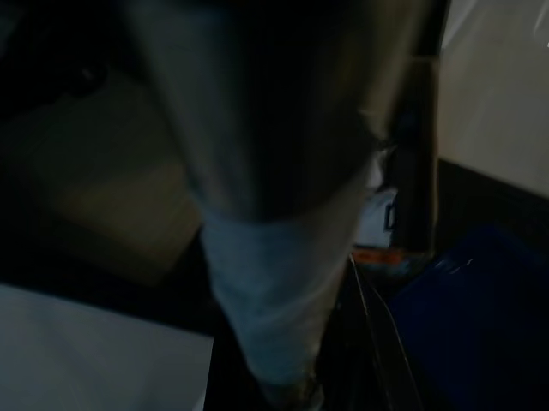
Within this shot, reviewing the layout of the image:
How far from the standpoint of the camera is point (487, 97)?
0.774m

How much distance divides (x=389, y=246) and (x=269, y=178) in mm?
518

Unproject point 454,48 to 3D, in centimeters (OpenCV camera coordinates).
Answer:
(42.8, -38.6, 81.6)

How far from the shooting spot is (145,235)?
2.637 ft

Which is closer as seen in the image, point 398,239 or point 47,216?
point 398,239

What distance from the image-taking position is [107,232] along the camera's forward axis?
0.823m

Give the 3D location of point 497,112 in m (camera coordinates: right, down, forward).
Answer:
(0.493, -0.215, 0.758)

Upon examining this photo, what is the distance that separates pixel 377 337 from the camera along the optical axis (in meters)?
0.065

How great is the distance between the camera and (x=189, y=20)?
0.045 meters

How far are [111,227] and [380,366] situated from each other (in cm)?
87.2

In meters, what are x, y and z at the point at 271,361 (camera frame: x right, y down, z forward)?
(-0.001, 0.028, 0.062)

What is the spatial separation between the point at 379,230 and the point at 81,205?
28.96 inches

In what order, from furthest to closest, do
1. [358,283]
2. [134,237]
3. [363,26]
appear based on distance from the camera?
[134,237]
[358,283]
[363,26]

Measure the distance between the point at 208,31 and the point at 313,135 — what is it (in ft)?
0.065

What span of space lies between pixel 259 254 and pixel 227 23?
0.034 meters

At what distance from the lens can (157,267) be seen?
2.525 feet

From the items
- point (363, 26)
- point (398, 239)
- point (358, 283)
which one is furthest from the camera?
point (398, 239)

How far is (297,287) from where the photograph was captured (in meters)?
0.058

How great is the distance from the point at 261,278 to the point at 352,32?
0.040 m

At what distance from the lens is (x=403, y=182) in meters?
0.579

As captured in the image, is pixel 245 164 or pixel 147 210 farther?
pixel 147 210

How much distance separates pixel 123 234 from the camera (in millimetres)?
815

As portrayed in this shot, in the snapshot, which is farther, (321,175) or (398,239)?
(398,239)
